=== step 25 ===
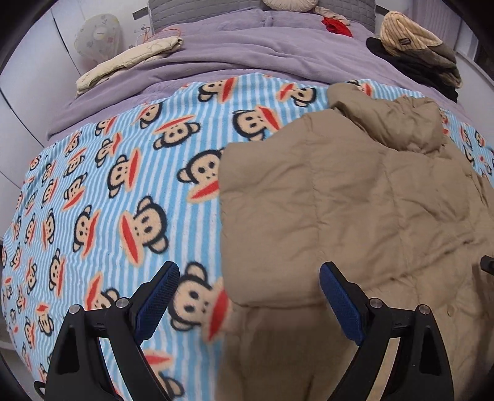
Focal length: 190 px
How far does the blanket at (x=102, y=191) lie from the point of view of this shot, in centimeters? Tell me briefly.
That's 23.7 centimetres.
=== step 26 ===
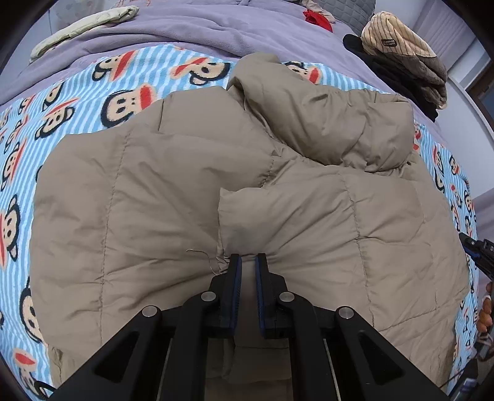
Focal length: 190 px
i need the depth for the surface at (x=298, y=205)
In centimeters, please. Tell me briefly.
Somewhere near 10.9 centimetres.
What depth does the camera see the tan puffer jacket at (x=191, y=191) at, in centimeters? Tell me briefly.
Roughly 10.2 centimetres.
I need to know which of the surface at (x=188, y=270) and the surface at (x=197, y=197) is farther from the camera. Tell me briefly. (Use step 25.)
The surface at (x=197, y=197) is deeper.
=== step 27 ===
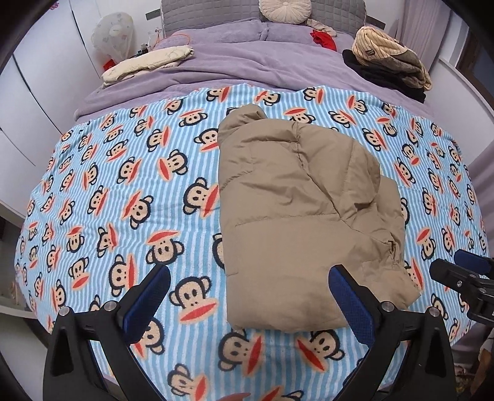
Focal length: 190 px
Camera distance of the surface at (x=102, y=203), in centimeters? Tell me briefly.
Roughly 35.7 centimetres from the viewpoint.
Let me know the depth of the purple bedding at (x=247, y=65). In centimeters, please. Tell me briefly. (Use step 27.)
The depth is 55.7 centimetres.
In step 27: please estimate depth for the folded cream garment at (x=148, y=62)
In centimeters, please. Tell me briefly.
The folded cream garment at (x=148, y=62) sits about 55.2 centimetres away.
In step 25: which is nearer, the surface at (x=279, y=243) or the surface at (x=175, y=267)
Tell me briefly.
Pretty sure it's the surface at (x=175, y=267).
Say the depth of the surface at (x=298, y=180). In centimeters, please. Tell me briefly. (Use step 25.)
Roughly 17.0 centimetres from the viewpoint.
